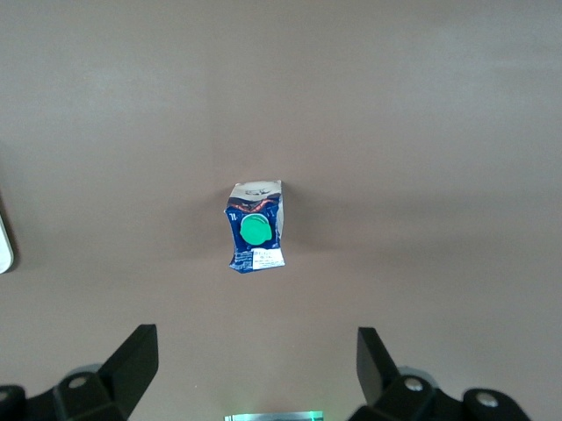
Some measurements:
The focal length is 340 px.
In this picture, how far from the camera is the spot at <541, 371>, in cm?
66
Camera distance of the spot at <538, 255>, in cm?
60
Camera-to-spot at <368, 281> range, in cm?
60
